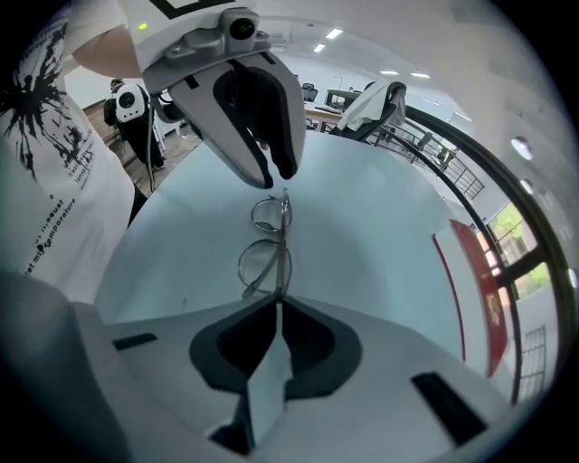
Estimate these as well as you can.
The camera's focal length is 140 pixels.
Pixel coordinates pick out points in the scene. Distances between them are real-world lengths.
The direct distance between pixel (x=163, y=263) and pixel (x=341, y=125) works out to one hundred nine centimetres.
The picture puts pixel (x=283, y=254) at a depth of fifteen centimetres.
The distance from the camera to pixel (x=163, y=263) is twelve centimetres.
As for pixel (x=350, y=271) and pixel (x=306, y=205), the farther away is pixel (x=306, y=205).
